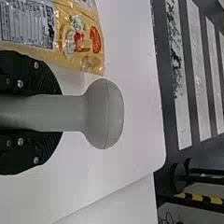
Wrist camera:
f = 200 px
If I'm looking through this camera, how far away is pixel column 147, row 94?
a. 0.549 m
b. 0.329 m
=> a
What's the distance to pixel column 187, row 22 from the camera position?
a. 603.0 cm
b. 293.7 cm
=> b
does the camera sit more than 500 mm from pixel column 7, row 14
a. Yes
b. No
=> b
